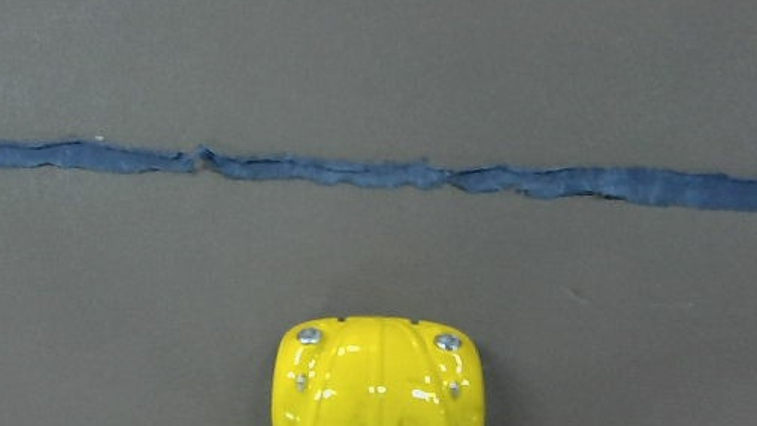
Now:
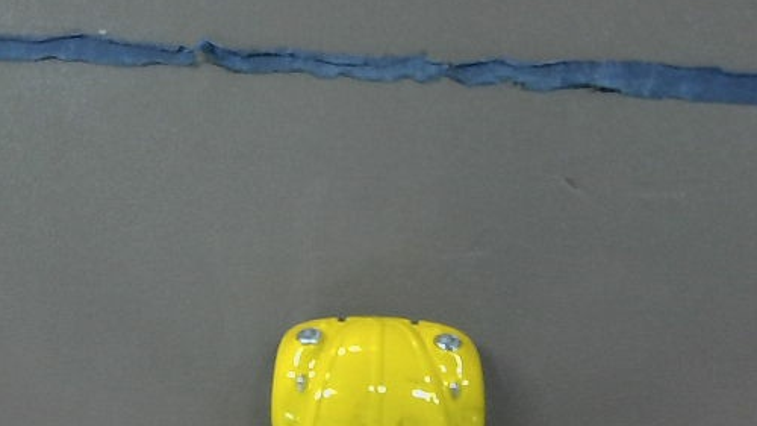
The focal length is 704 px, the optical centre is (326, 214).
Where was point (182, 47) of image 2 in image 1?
[180, 154]
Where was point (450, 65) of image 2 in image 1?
[451, 172]
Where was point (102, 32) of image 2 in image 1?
[99, 138]
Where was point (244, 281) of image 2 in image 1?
[245, 395]
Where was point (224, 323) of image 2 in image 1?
out of view
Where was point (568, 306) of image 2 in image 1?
[576, 422]
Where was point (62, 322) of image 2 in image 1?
out of view
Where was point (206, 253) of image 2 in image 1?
[206, 367]
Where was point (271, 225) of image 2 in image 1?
[272, 337]
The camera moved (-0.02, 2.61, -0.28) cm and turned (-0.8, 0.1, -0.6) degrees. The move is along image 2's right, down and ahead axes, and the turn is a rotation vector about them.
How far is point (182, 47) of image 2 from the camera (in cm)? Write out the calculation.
In image 1: (180, 154)
Lens distortion: small
Corrected for the turn = (180, 154) rotated by (0.8, -0.1, 0.6) degrees = (179, 143)
Shift in y = 143 - 47 = 96 px
Pixels from centre = 143 - 214 = -71 px
Depth = (focal length · move down - pixels from centre · move ahead) / shift = (704 · 2.61 - (-71) · (-0.28)) / 96 = (1837.44 - 19.88) / 96 = 1817.56 / 96 = 18.9 cm
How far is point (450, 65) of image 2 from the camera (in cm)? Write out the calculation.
In image 1: (451, 172)
Lens distortion: small
Corrected for the turn = (451, 172) rotated by (0.8, -0.1, 0.6) degrees = (450, 163)
Shift in y = 163 - 65 = 98 px
Pixels from centre = 163 - 214 = -51 px
Depth = (focal length · move down - pixels from centre · move ahead) / shift = (704 · 2.61 - (-51) · (-0.28)) / 98 = (1837.44 - 14.28) / 98 = 1823.16 / 98 = 18.6 cm
